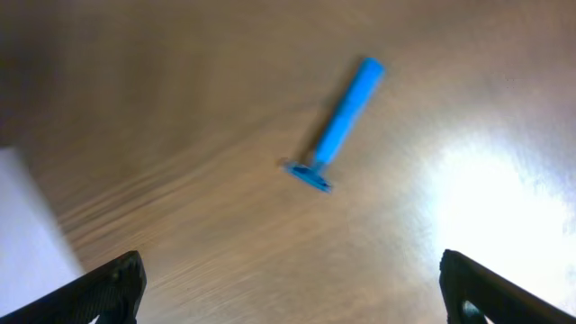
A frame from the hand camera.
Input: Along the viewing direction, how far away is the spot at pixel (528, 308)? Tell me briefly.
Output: Relative to the camera, the spot at pixel (528, 308) sits at a depth of 0.062m.
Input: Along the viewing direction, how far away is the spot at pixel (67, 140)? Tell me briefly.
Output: Relative to the camera, the spot at pixel (67, 140) sits at a depth of 0.265m.
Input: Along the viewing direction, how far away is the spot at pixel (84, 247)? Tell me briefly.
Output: Relative to the camera, the spot at pixel (84, 247) sits at a depth of 0.279m.
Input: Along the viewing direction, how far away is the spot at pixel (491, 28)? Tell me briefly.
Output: Relative to the camera, the spot at pixel (491, 28) sits at a depth of 0.236m.
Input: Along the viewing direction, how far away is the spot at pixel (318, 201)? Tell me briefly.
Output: Relative to the camera, the spot at pixel (318, 201) sits at a depth of 0.263m.
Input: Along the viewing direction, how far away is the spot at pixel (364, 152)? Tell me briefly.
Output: Relative to the camera, the spot at pixel (364, 152) sits at a depth of 0.255m.
